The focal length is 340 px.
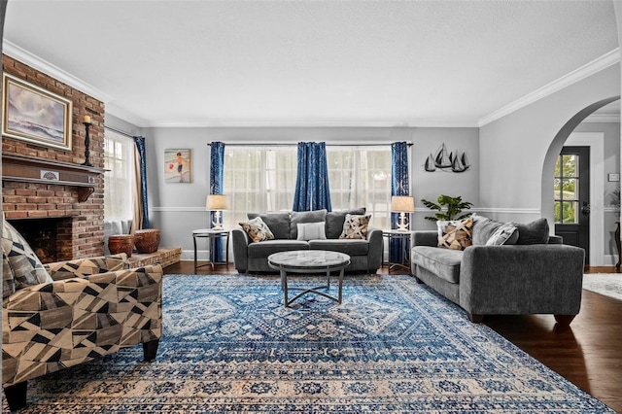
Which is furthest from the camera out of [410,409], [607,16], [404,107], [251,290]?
[404,107]

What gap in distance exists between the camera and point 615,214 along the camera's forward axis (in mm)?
5105

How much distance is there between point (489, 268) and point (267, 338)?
74.0 inches

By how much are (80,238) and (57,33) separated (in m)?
2.26

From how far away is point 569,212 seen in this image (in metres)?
5.30

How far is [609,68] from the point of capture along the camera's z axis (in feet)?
11.1

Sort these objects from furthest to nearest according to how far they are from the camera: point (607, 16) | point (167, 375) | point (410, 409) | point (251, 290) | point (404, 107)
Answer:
1. point (404, 107)
2. point (251, 290)
3. point (607, 16)
4. point (167, 375)
5. point (410, 409)

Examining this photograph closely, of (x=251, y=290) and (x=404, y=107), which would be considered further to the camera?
(x=404, y=107)

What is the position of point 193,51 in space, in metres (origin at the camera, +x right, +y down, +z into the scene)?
(-1.11, -1.48, 3.19)

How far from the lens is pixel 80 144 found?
4043 mm

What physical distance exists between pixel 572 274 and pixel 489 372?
132cm

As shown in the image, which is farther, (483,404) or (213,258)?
(213,258)

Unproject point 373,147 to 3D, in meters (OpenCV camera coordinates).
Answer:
(1.09, -1.04, 5.87)

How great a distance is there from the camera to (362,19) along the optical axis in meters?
2.68

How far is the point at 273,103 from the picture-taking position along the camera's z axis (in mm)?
4742

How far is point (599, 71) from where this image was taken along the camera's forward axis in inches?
138

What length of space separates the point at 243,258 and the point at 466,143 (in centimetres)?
424

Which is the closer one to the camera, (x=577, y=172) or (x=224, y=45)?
(x=224, y=45)

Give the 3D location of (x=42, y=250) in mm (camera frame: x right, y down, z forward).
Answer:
(-3085, 496, 3861)

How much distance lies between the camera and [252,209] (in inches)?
234

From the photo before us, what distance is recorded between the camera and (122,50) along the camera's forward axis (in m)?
3.18

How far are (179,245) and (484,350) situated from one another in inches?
199

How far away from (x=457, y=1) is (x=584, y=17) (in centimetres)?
112
